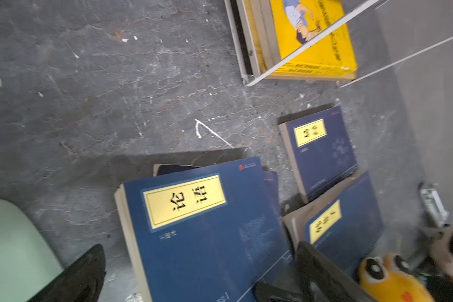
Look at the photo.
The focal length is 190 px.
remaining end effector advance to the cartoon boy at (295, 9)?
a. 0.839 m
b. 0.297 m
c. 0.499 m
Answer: b
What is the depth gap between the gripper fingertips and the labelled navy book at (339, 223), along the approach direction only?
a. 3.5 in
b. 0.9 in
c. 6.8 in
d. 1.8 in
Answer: c
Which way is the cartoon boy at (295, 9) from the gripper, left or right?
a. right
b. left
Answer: a
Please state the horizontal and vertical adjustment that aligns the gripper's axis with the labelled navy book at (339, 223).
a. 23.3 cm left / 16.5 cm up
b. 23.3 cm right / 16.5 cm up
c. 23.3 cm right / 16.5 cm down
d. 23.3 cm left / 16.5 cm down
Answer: c
